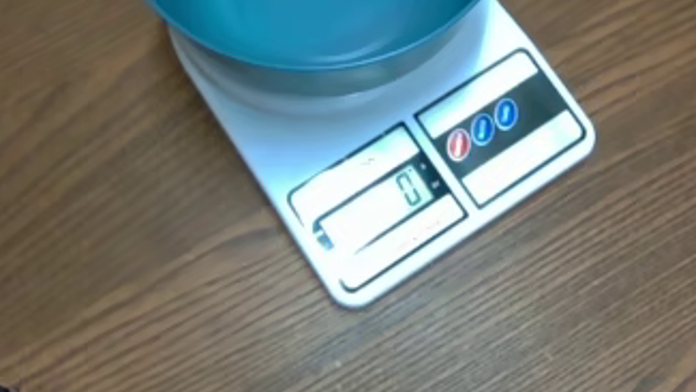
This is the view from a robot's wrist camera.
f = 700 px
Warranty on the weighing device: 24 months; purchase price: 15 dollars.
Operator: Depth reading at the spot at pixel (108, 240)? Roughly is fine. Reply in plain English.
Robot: 35 cm, roughly.
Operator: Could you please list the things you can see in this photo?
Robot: A white digital kitchen scale with a blue bowl on it, resting on a brown wood-grain surface.
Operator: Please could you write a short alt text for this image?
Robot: Bowl on a digital kitchen scale
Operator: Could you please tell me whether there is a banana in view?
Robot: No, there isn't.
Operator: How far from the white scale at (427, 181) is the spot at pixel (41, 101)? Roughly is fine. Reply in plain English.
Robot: Approximately 21 cm.
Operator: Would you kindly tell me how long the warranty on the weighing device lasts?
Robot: The warranty on the weighing device lasts 24 months.
